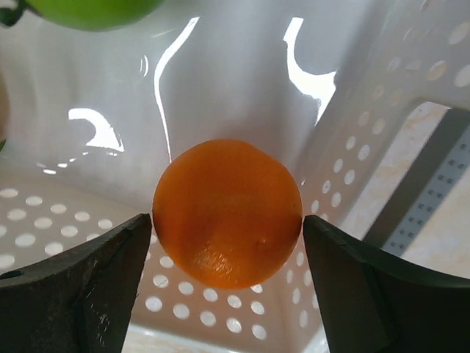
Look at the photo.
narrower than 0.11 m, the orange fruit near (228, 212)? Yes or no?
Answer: Yes.
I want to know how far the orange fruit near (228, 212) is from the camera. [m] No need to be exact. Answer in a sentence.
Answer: The distance from the camera to the orange fruit near (228, 212) is 0.12 m.
